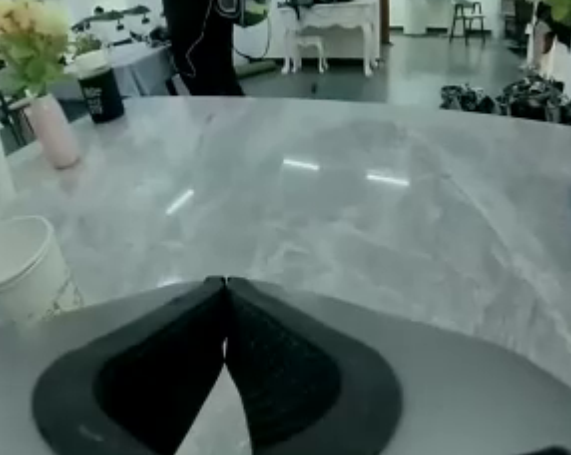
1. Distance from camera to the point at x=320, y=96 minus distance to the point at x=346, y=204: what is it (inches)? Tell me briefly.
84.8 inches behind.
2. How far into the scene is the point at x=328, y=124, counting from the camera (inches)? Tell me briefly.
Roughly 18.5 inches from the viewpoint.
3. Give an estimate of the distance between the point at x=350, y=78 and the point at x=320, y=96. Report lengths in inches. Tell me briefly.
Estimated: 22.8 inches.
